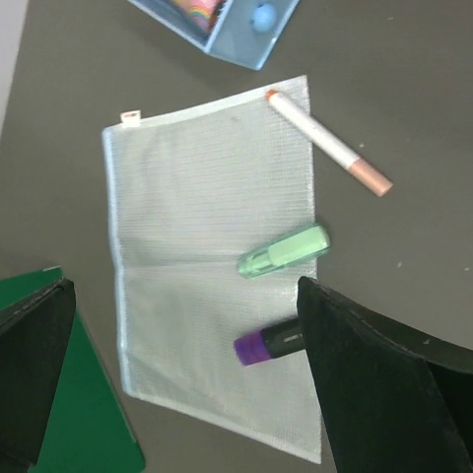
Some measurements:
Between the purple cap and the green highlighter, which lies closer to the gripper fingers?
A. the green highlighter B. the purple cap
A
